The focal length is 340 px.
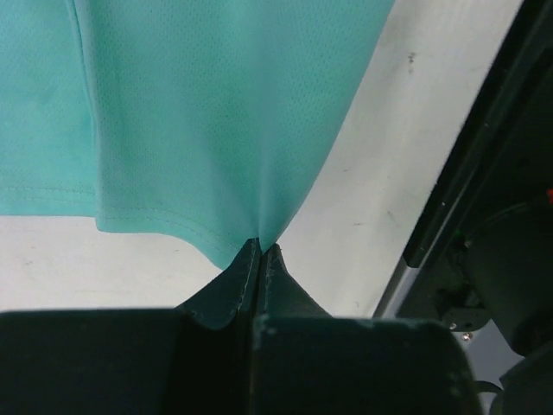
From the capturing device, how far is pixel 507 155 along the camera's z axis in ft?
0.546

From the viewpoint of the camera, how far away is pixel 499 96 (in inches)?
5.95

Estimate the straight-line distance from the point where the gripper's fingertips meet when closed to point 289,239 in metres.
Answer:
0.055

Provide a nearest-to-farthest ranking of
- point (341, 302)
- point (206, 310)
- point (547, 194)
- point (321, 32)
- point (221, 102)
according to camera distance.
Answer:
1. point (206, 310)
2. point (321, 32)
3. point (221, 102)
4. point (547, 194)
5. point (341, 302)

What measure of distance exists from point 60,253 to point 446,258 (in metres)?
0.234

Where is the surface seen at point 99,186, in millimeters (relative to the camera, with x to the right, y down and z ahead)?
(-83, -12, 161)

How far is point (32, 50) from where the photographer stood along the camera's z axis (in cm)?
12.9

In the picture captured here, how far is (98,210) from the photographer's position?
16.9cm

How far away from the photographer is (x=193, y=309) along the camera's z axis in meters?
0.077

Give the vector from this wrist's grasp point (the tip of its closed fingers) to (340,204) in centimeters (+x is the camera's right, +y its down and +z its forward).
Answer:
(4.1, -2.1, 3.8)

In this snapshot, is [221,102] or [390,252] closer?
[221,102]

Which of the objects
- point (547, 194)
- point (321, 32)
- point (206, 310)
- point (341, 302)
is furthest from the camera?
point (341, 302)

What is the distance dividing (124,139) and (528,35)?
17.5cm

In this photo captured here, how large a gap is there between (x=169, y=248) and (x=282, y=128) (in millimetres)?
108

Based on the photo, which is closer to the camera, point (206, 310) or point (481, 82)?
point (206, 310)

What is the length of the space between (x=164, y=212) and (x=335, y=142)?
9.4cm

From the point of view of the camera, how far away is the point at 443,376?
0.029 metres

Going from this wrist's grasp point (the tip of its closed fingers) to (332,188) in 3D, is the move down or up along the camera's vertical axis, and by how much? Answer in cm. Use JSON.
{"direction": "up", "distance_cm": 2.9}

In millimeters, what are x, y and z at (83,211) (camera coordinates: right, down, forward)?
(-99, 0, 175)

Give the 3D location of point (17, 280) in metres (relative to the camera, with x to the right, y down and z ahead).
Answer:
(-0.162, 0.043, 0.211)

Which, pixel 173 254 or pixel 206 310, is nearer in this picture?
pixel 206 310

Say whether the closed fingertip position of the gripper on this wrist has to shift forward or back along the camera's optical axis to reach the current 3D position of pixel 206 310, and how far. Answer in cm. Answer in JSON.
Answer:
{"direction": "back", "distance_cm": 7.3}

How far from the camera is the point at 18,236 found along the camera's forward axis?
18.9cm

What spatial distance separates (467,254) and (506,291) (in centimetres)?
3.4

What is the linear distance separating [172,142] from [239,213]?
0.150ft

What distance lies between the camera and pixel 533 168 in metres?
0.172

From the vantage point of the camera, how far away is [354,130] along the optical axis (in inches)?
6.30
